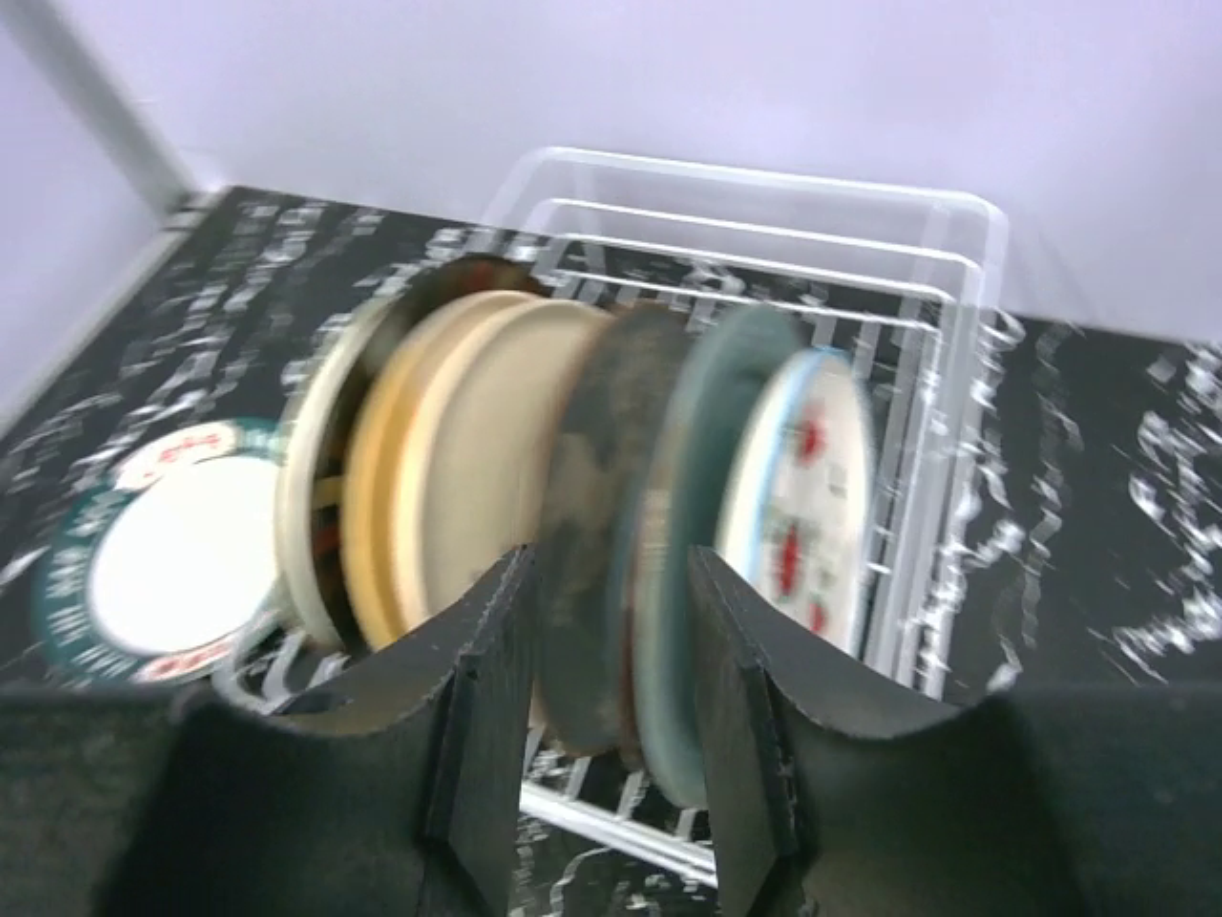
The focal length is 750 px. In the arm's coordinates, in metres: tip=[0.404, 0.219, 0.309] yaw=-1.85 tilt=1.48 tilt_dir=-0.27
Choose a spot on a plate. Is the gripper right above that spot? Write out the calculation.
Plate: at (745, 348)
Going straight down, the gripper lands at: (664, 738)
Error right in the picture ≈ 0.041 m
Error up in the picture ≈ 0.142 m
Picture right, in the arm's axes = (cos(yaw), sin(yaw)) = (cos(-1.85), sin(-1.85)) = (-0.276, -0.961)
Picture up, in the arm's axes = (-sin(yaw), cos(yaw)) = (0.961, -0.276)
Move = error right × picture right + error up × picture up = 0.041 × (-0.276, -0.961) + 0.142 × (0.961, -0.276) = (0.125, -0.079) m
New position = tip + move = (0.404, 0.219) + (0.125, -0.079) = (0.529, 0.140) m
Length of the move = √(0.125² + (-0.079)²) = 0.148 m
Lined up (within 0.02 m)? 0.148 ≥ 0.02, so no
